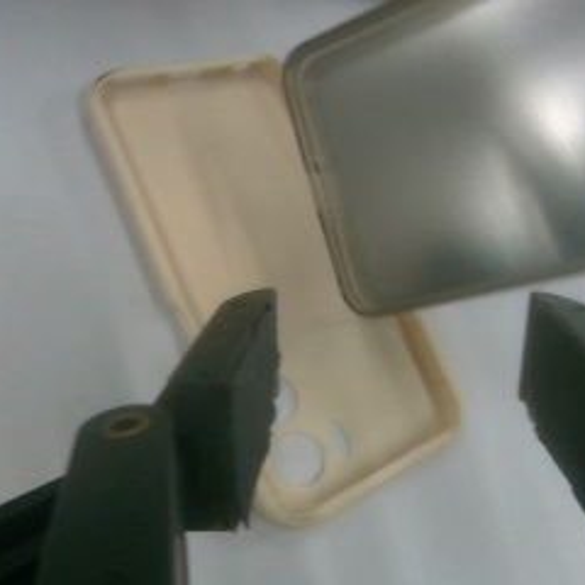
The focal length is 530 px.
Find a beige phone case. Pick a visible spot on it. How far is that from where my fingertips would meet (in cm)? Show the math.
Where the fingertips would meet: pixel (394, 323), depth ≈ 11.2 cm
Beige phone case: pixel (193, 125), depth ≈ 19.9 cm
Forward = object depth - fingertip depth = 19.9 - 11.2 = 8.7 cm
Right of the fingertips ≈ -6.9 cm
Down from the fingertips ≈ -6.9 cm
Distance = √(forward² + right² + down²) = √(8.7² + (-6.9)² + (-6.9)²) = 13.1 cm
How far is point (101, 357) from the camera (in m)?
0.160
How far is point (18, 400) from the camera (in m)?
0.148
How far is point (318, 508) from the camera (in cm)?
16.9
